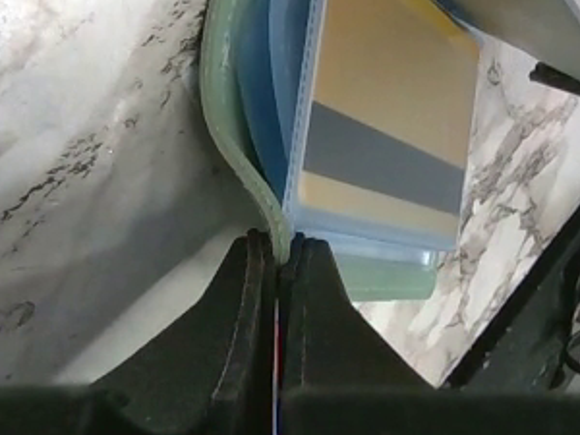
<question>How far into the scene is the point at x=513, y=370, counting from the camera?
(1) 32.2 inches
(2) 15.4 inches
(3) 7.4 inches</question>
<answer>2</answer>
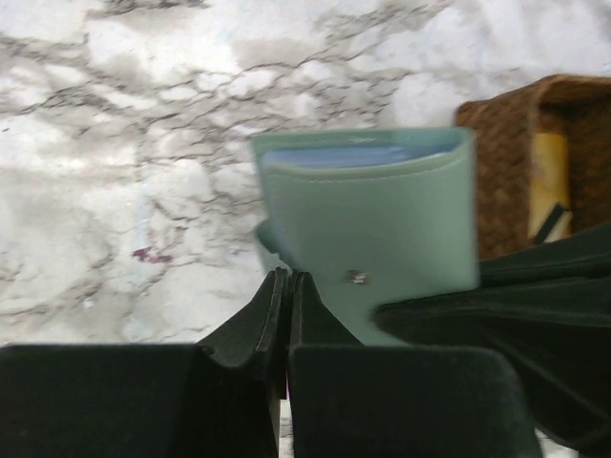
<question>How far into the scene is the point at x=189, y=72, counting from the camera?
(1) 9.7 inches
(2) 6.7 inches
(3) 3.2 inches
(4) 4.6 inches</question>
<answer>1</answer>
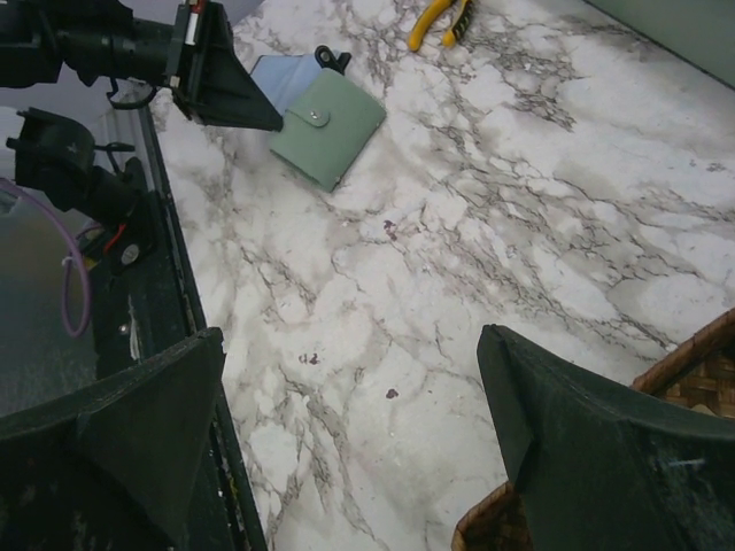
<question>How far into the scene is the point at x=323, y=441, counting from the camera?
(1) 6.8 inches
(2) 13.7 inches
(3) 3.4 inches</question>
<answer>2</answer>
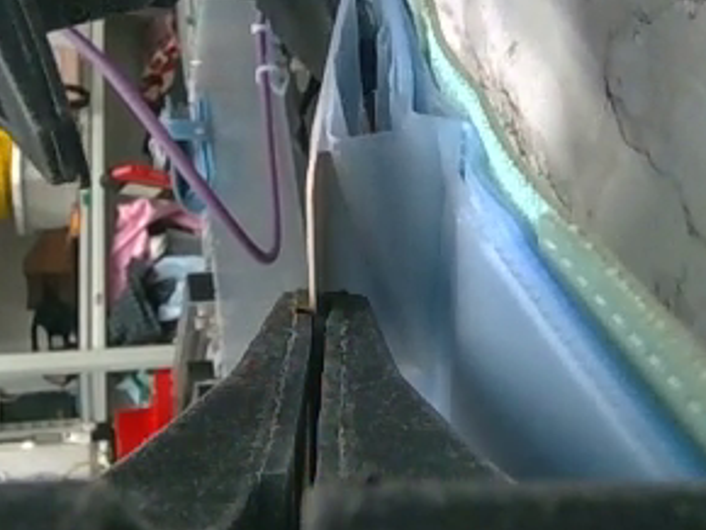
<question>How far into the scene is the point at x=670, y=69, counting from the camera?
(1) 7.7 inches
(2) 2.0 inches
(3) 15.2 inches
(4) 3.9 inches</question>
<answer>1</answer>
